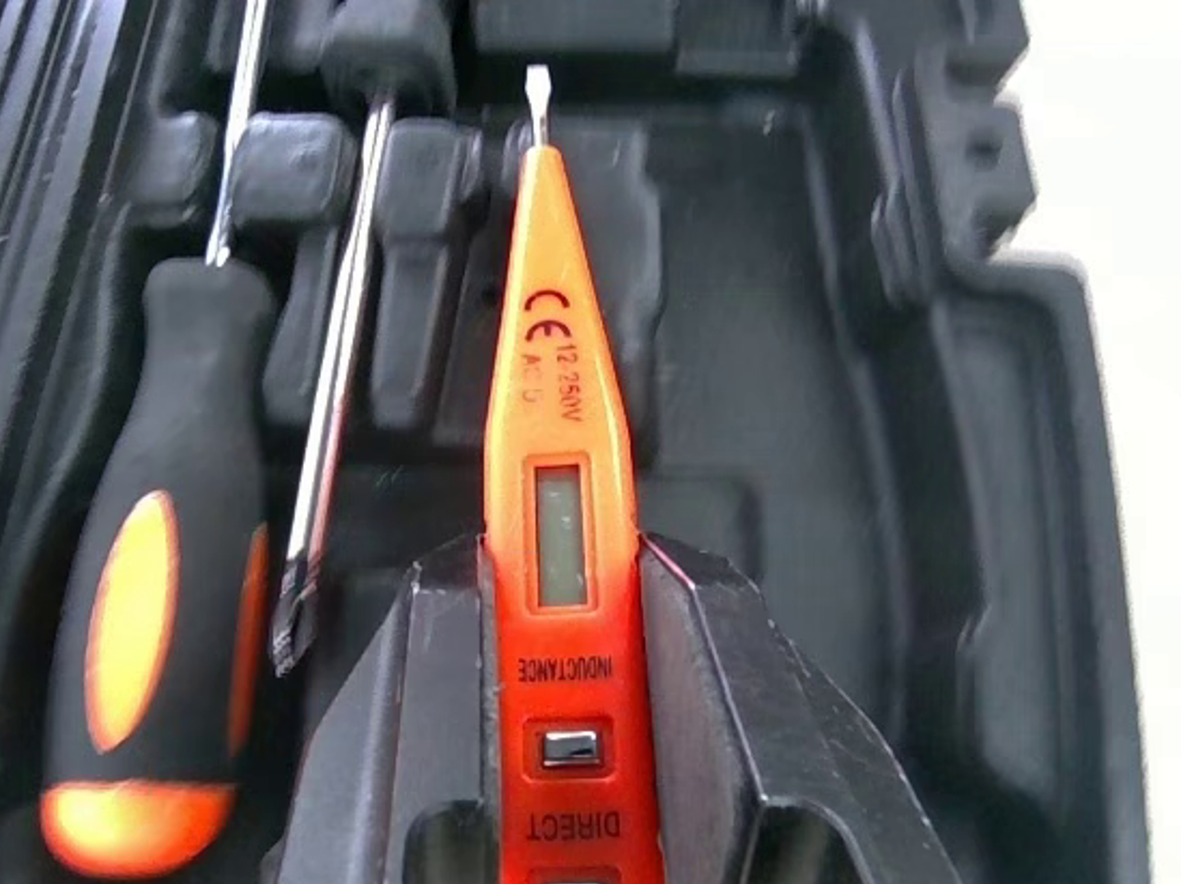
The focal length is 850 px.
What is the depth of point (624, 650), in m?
0.089
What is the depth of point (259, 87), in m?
0.146
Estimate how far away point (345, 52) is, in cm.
13.6
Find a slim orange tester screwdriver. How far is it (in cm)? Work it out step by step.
Position in the image: (558, 536)
Opposite edges: (486, 531), (632, 526)
Span in pixels = sqrt((632 - 486)**2 + (531 - 526)**2) = 146 px
Physical span ~ 1.6 cm
Depth = focal length * physical span / span in pixels = 850 * 1.6 / 146 = 9.3 cm
